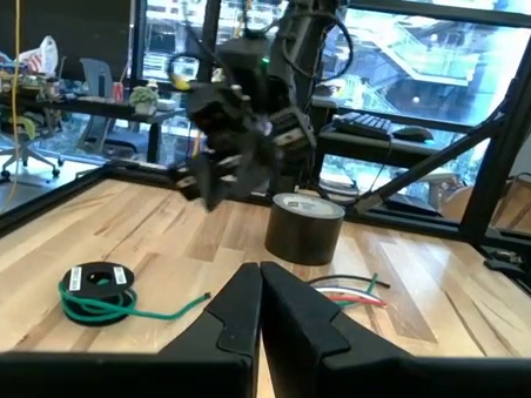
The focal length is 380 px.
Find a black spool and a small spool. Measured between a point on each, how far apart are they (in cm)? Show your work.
Black spool: pixel (81, 283), depth: about 36.7 cm
Small spool: pixel (306, 217), depth: about 51.6 cm
Difference across the image: about 25.9 cm
Depth difference = 51.6 - 36.7 = 14.9 cm
Total distance = sqrt(difference across the image^2 + depth difference^2) = sqrt(25.9^2 + 14.9^2) = 29.9 cm
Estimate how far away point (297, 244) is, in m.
0.532
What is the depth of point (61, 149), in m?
3.700
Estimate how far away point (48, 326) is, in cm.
35.2
